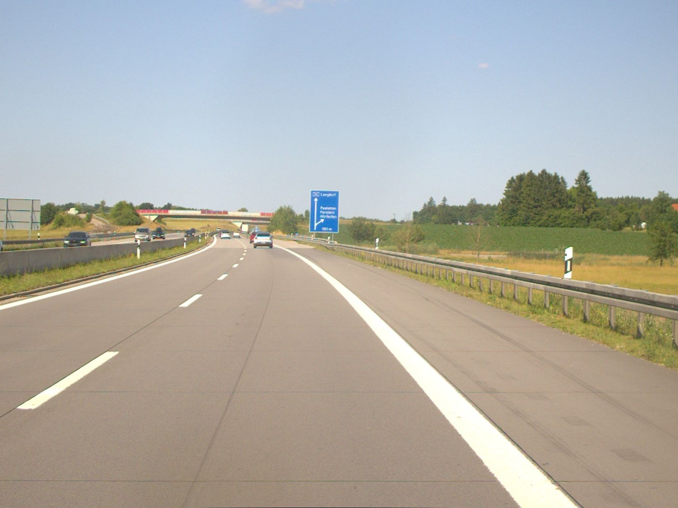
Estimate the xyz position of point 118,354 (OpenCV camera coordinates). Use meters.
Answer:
(-2.75, 1.24, 18.04)

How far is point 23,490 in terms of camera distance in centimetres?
854

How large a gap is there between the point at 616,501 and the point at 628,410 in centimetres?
448

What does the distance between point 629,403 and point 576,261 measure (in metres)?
12.7

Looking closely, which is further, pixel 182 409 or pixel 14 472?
pixel 182 409

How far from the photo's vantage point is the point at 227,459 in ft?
32.0

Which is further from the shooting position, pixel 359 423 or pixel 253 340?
pixel 253 340

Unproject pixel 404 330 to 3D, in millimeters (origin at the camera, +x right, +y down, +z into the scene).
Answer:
(1010, 1188, 22570)

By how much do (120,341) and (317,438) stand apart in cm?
944

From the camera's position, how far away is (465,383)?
14.7 meters

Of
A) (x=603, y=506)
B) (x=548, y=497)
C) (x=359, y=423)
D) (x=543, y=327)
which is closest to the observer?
(x=603, y=506)

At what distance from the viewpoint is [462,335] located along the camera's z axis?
21.6 m

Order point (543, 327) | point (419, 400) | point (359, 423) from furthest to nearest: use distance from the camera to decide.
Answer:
point (543, 327)
point (419, 400)
point (359, 423)

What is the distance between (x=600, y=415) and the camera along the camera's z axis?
12246 millimetres

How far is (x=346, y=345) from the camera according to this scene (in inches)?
760

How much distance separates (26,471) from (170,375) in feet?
20.5

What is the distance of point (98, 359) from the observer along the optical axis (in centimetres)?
1722

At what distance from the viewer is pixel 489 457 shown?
988 cm

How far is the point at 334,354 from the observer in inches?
716

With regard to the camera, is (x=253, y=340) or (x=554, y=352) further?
(x=253, y=340)

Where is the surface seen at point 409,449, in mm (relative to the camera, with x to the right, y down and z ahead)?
(501, 1374, 10293)

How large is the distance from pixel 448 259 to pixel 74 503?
40875mm

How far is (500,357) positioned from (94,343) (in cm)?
561
